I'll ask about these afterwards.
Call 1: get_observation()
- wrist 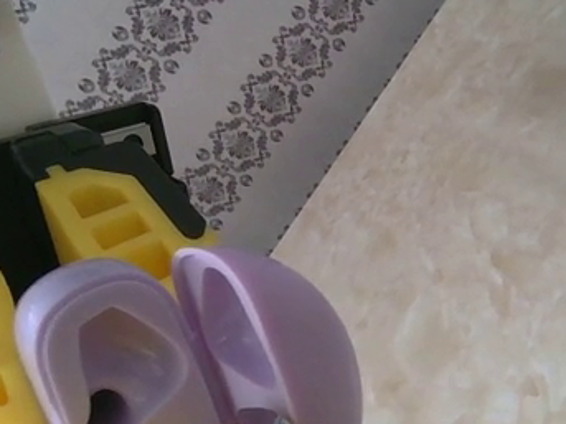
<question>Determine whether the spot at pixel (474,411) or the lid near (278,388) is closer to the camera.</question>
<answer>the lid near (278,388)</answer>
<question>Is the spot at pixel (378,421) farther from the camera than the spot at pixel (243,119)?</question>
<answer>no</answer>
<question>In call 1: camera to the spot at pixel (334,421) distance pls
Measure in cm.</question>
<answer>9cm</answer>
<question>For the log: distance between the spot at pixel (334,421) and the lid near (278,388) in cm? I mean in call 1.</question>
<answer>1cm</answer>
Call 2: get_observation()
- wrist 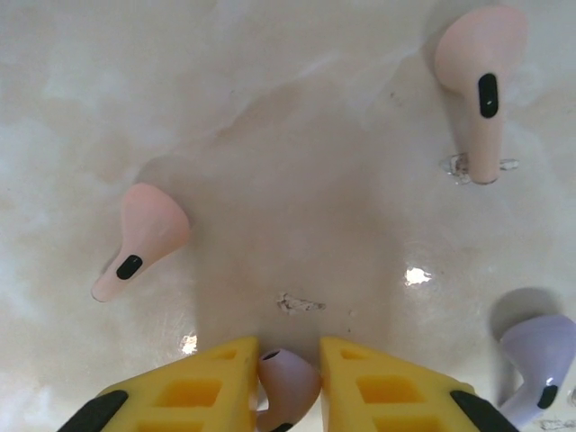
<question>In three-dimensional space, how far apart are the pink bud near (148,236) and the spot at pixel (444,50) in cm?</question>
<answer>7cm</answer>
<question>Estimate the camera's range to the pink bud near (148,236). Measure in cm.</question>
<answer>7cm</answer>
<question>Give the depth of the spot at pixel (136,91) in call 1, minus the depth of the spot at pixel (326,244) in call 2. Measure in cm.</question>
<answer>58cm</answer>
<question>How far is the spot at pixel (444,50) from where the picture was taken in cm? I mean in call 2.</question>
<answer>7cm</answer>
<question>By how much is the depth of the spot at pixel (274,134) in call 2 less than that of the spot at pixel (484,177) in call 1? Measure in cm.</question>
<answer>38cm</answer>
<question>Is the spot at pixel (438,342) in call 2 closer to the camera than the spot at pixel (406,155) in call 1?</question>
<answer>yes</answer>
